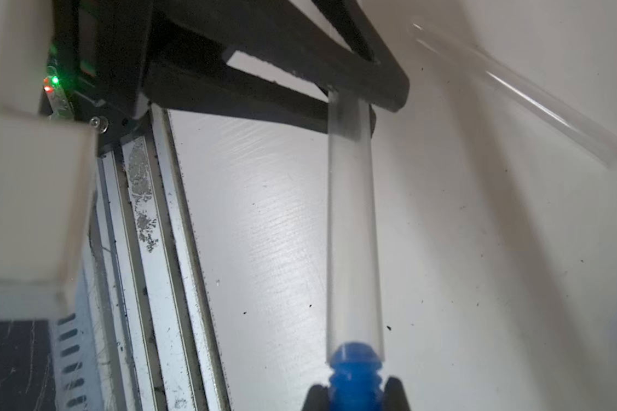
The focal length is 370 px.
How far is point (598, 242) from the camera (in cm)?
20.9
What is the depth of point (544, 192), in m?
0.220
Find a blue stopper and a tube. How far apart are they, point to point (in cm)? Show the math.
Blue stopper: pixel (356, 395), depth: about 8.6 cm
Tube: pixel (597, 140), depth: about 21.8 cm
Difference across the image: about 16.4 cm
Depth difference = 21.8 - 8.6 = 13.2 cm
Distance = sqrt(difference across the image^2 + depth difference^2) = sqrt(16.4^2 + 13.2^2) = 21.1 cm
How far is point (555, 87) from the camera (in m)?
0.228
